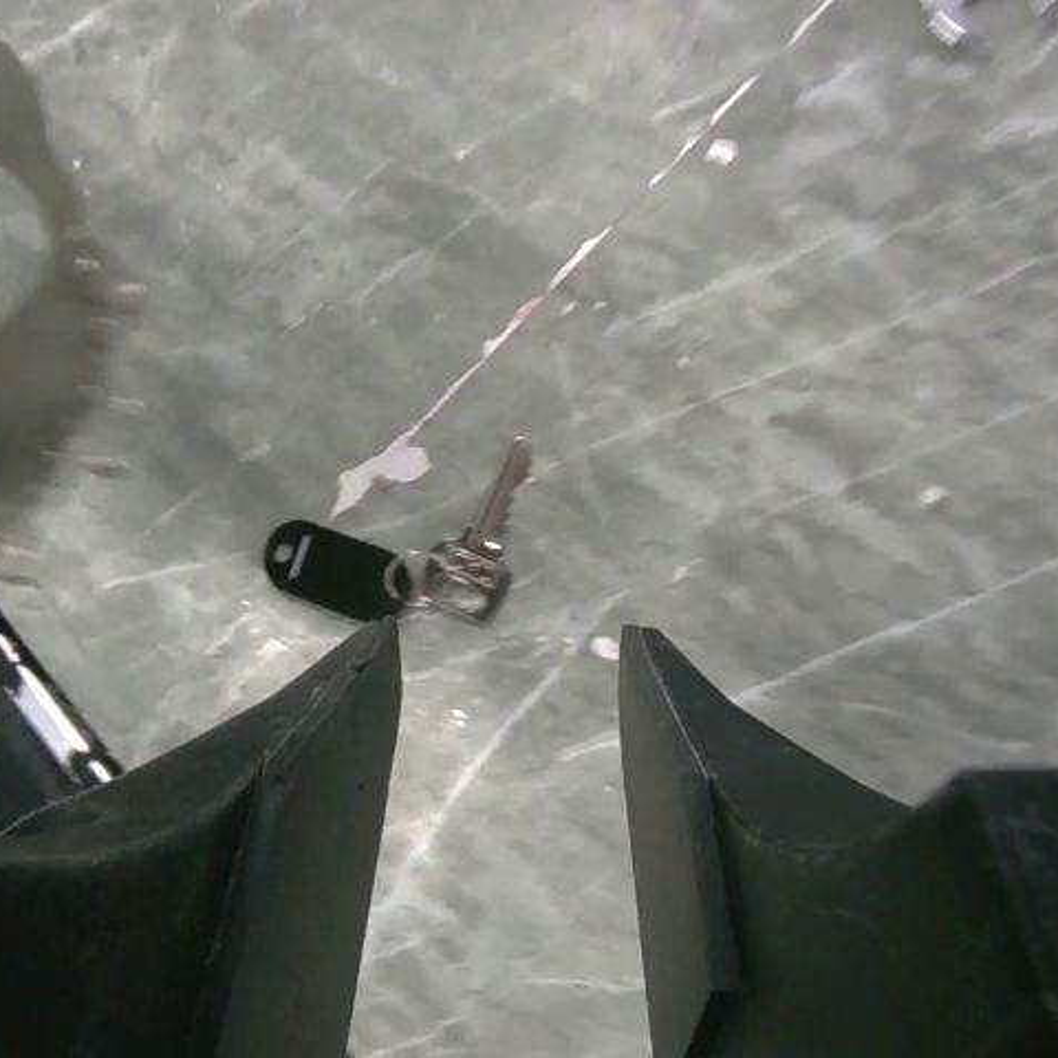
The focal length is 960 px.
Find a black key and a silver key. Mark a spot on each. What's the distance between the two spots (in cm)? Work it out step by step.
Black key: at (327, 567), depth: about 27.9 cm
Silver key: at (470, 574), depth: about 27.2 cm
Offset across the image: about 4.2 cm
Depth offset = 27.9 - 27.2 = 0.7 cm
Straight-line distance = sqrt(offset across the image^2 + depth offset^2) = sqrt(4.2^2 + 0.7^2) = 4.3 cm
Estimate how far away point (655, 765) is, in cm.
9.3
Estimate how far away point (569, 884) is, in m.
0.260
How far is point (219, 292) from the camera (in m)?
0.297
